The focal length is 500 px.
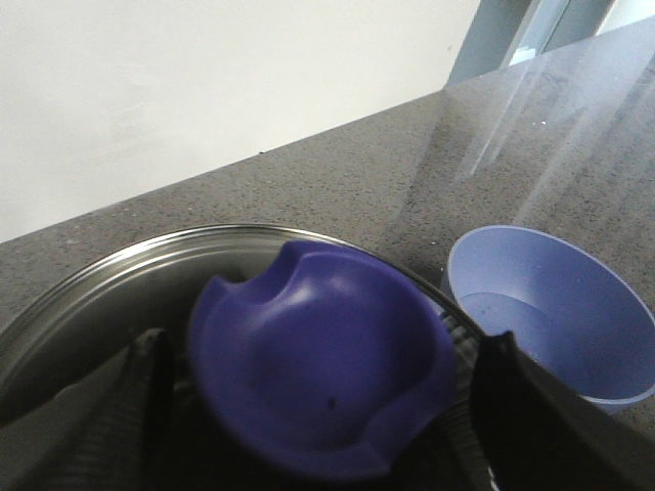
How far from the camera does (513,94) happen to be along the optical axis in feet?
2.537

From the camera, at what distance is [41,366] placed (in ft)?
0.511

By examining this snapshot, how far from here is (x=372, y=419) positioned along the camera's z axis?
10.8cm

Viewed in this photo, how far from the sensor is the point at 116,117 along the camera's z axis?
354mm

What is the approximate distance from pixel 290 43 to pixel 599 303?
1.078 ft

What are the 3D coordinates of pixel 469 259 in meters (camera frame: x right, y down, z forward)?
(0.108, 0.026, 0.387)

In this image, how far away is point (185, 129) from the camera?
410 mm

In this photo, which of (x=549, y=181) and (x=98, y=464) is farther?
(x=549, y=181)

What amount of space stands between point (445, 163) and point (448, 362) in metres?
0.472

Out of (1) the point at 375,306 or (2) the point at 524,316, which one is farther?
(2) the point at 524,316

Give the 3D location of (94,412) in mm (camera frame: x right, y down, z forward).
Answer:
(-35, 28, 77)

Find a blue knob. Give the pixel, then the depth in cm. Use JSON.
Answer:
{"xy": [322, 358], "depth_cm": 11.9}

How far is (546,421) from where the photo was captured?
0.083 m

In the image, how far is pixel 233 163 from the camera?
1.561ft

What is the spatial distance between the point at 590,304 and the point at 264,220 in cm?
26.6

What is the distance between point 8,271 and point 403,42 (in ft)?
1.493

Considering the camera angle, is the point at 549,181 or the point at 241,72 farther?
the point at 549,181

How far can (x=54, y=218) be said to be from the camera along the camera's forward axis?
0.366 meters
